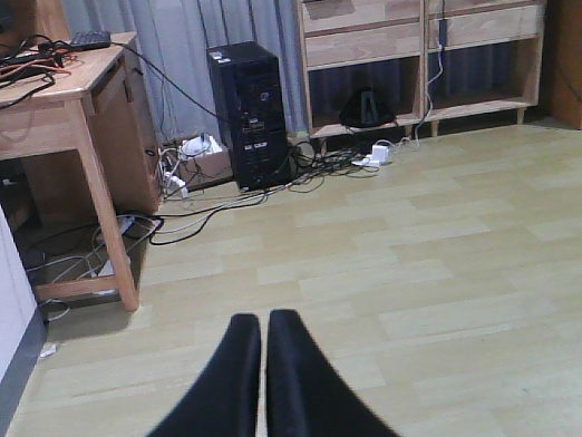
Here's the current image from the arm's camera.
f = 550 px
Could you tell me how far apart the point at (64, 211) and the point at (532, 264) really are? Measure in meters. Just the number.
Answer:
1.86
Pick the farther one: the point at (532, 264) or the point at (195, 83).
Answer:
point at (195, 83)
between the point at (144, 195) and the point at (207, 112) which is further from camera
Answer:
point at (207, 112)
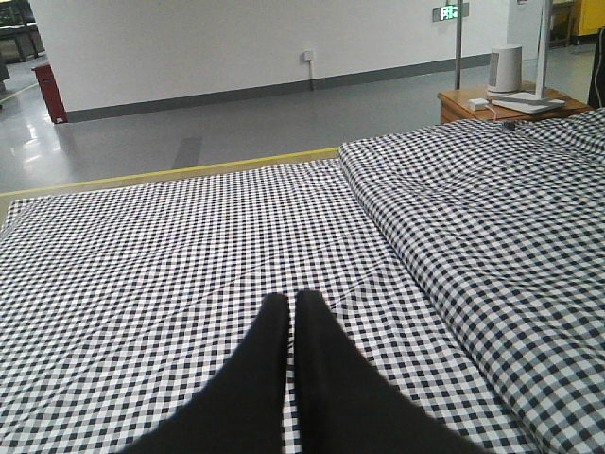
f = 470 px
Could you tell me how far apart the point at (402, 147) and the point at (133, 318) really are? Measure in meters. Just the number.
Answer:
0.85
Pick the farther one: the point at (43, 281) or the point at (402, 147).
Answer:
point at (402, 147)
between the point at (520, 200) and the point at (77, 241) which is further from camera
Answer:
point at (77, 241)
